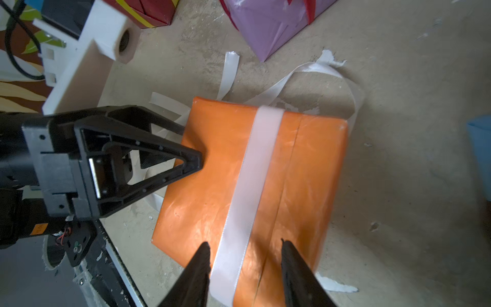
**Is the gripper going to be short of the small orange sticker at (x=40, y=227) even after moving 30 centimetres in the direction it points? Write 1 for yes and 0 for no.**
0

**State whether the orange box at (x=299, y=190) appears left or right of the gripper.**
right

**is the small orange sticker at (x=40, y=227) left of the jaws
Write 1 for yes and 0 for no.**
1

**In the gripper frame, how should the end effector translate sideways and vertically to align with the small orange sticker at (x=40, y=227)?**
left 358 millimetres / down 154 millimetres

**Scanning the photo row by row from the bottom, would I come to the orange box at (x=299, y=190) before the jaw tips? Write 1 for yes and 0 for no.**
0

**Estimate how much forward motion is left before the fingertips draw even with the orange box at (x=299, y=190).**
about 29 millimetres

